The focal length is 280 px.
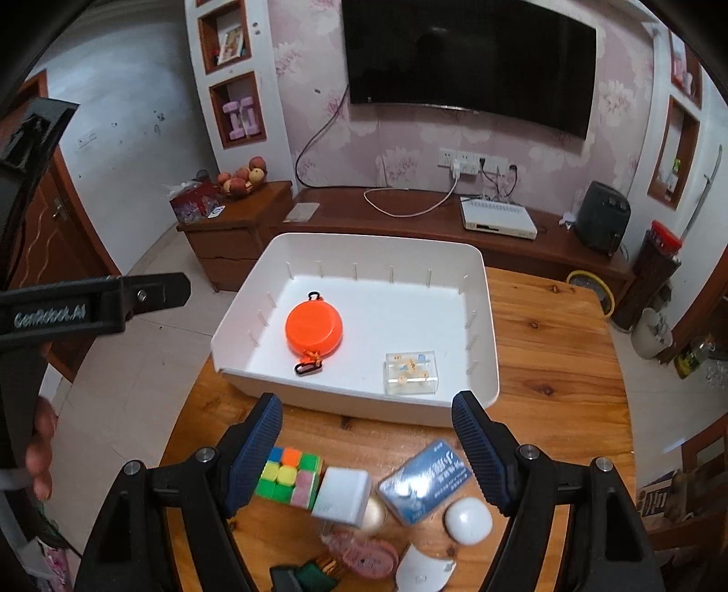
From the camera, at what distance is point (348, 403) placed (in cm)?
26.9

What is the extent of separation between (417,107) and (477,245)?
26.31 inches

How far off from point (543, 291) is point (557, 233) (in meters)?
0.889

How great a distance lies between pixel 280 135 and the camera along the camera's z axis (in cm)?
107.3

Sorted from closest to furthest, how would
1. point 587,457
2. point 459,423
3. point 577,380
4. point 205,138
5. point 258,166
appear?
point 459,423 → point 587,457 → point 577,380 → point 258,166 → point 205,138

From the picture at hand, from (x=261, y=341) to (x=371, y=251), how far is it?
20.8 centimetres

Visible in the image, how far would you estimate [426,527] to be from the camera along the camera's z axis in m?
0.230

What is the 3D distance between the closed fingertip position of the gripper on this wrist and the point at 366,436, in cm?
19.4

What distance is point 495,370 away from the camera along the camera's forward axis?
9.75 inches

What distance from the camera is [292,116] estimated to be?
1.060m

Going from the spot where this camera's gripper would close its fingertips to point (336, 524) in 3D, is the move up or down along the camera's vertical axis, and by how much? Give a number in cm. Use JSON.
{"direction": "down", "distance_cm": 15.8}

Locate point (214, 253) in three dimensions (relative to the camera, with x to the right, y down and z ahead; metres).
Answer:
(-0.746, -0.333, 1.195)

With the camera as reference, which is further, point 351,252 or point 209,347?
point 209,347

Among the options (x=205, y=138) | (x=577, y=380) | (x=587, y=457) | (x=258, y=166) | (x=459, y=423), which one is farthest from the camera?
(x=205, y=138)

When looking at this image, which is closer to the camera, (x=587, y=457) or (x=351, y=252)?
(x=587, y=457)

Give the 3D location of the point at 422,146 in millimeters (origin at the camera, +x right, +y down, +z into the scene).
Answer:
(251, -804, 1091)

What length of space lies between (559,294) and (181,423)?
0.642 metres

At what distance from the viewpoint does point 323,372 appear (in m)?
0.351

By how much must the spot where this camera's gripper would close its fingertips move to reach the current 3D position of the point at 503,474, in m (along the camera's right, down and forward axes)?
(0.039, 0.008, -0.063)

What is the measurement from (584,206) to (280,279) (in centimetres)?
132.8

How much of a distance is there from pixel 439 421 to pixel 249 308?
0.276 metres

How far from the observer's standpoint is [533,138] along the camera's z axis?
2.941ft

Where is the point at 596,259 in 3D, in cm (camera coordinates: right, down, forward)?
(101.4, -27.8, 91.8)

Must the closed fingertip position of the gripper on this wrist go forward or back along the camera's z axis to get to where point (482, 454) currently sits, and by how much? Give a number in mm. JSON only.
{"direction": "back", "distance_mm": 48}

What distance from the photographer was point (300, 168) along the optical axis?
1.298 metres

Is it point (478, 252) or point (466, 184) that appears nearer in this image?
point (478, 252)

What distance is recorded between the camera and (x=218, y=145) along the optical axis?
110.0 centimetres
